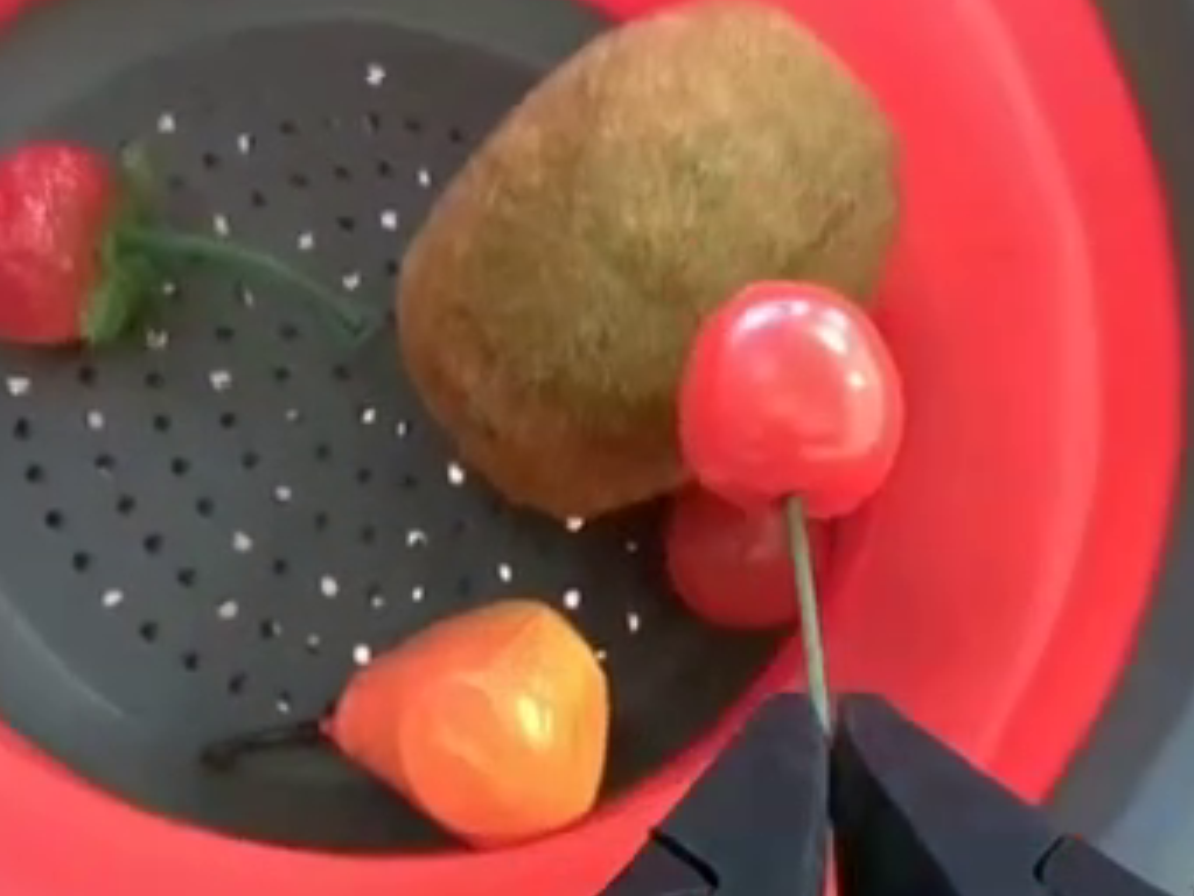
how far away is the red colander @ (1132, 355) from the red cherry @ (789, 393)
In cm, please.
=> Estimated: 6.0 centimetres.
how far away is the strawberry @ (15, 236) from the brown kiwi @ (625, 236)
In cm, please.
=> Estimated: 7.8 centimetres.
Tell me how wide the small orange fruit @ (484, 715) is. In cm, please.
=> 3.4 centimetres or so.
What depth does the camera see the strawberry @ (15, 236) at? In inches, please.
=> It's roughly 5.6 inches from the lens.
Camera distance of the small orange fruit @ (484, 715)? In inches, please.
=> 5.6 inches from the camera.
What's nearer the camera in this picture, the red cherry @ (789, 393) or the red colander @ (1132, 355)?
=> The red cherry is closer.
